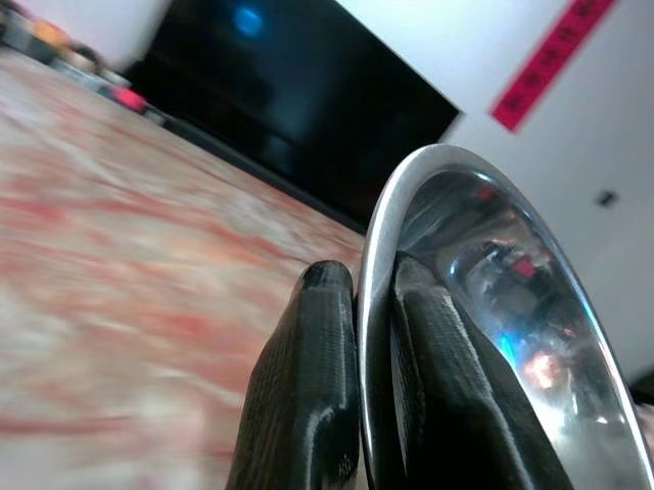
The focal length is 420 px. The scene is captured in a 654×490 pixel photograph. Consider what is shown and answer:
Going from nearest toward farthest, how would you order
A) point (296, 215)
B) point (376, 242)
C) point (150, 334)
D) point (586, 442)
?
1. point (376, 242)
2. point (586, 442)
3. point (150, 334)
4. point (296, 215)

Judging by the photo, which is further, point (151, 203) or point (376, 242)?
point (151, 203)

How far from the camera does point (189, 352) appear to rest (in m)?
0.332

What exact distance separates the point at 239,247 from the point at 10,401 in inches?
14.03

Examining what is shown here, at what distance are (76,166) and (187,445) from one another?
0.377 m

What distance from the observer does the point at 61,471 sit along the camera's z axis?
20.6cm

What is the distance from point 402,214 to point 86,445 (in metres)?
0.226

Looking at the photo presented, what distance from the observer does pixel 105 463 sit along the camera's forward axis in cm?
22.1

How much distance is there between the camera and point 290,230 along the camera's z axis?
2.508 ft

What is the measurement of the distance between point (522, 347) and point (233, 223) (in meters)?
0.502

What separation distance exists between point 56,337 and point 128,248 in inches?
5.81

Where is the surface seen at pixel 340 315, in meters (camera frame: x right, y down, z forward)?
(0.001, 0.012, 0.071)

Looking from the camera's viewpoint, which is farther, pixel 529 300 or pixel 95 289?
pixel 95 289

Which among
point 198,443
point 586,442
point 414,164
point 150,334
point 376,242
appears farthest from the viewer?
point 150,334

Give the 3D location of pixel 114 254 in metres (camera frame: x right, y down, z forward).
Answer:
(-0.203, 0.007, 0.383)

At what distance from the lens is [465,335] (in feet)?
0.215

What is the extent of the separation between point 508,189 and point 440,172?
0.156 ft

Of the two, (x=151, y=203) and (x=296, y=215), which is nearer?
(x=151, y=203)

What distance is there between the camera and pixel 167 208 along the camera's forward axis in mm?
530

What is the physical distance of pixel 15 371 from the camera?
0.235 meters

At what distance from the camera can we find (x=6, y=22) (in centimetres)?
111.5

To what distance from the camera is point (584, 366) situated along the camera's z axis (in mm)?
186

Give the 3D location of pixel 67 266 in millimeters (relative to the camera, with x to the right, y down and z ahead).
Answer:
(-215, 16, 332)
